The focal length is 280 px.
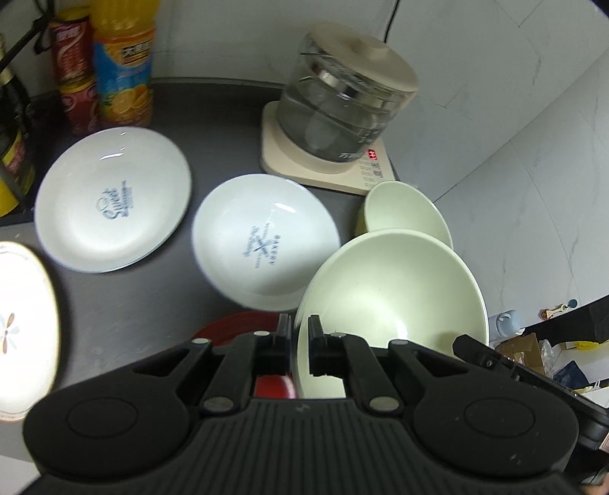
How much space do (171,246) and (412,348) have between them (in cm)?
29.7

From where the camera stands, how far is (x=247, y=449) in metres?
0.045

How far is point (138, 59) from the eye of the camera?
23.6cm

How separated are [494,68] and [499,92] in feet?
0.340

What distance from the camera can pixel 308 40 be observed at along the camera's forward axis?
26.2 centimetres

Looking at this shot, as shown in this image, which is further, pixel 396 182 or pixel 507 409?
pixel 396 182

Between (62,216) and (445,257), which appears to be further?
(62,216)

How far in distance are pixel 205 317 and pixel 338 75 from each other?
30.4 cm

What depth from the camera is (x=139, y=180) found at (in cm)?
31.6

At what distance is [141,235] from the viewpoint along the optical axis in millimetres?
294

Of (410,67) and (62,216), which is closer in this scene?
(62,216)

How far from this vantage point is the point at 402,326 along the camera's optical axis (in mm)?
222

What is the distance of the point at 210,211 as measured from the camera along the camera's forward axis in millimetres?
319

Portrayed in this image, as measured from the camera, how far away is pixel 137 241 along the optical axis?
11.40 inches

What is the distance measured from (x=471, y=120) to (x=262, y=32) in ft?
1.940

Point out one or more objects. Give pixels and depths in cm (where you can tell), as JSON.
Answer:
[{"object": "orange drink bottle", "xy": [126, 65], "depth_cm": 22.9}, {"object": "large pale green bowl", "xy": [392, 293], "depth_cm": 21.7}, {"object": "glass kettle", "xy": [343, 99]}, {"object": "flower-patterned plate", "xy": [23, 324]}, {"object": "red plate", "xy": [236, 324], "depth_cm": 22.9}]

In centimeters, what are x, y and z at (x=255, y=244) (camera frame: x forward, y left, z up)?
(34.6, 5.7, 1.2)

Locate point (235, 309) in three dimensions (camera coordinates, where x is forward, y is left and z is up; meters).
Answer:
(0.312, 0.075, -0.063)
